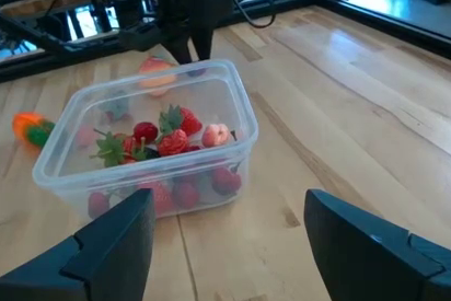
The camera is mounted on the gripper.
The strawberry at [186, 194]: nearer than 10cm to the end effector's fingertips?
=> no
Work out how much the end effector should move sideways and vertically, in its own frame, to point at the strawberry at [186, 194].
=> 2.5cm left; 7.4cm down
